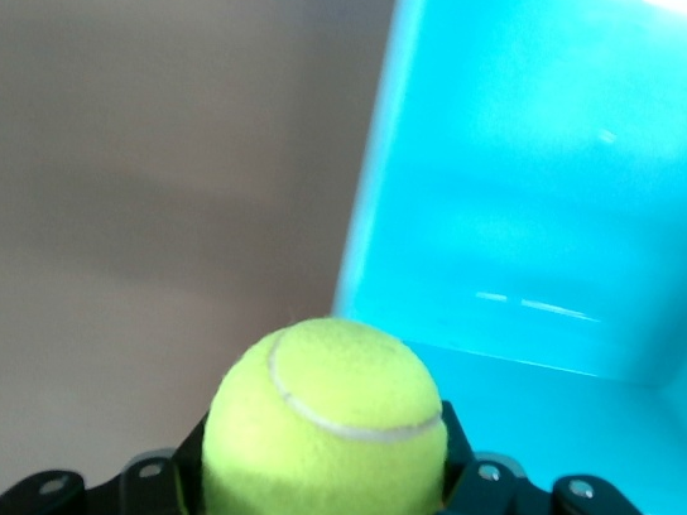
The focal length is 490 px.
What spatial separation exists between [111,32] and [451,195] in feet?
0.642

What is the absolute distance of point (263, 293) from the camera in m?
0.308

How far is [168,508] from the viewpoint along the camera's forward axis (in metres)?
0.102

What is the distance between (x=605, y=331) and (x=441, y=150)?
0.545 ft

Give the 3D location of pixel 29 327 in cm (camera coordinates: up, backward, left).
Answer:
(-4.6, -32.9, 20.5)

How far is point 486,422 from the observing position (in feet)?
0.924

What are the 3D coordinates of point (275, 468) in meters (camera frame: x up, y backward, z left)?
(-0.046, -0.109, 0.015)

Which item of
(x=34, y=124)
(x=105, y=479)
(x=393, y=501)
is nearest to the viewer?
(x=393, y=501)

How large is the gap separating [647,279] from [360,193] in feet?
0.615

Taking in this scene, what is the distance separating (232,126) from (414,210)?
111 millimetres

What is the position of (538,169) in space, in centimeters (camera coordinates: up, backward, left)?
(4.9, -26.8, -11.0)

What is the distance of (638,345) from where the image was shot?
0.315 m

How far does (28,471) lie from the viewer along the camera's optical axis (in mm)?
391

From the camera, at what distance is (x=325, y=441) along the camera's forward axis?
11.0 cm

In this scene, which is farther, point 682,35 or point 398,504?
point 682,35

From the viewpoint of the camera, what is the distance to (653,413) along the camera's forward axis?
12.13 inches

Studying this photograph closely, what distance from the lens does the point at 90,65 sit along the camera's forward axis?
0.828ft

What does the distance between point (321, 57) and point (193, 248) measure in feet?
0.438

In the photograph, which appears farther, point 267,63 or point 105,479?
point 105,479

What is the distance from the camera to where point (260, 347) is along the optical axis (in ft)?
0.446

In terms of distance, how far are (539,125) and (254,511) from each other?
0.232m

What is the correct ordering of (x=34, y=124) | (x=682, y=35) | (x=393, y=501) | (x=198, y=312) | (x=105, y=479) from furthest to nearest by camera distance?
(x=105, y=479)
(x=198, y=312)
(x=34, y=124)
(x=682, y=35)
(x=393, y=501)

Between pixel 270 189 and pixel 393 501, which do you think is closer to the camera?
pixel 393 501
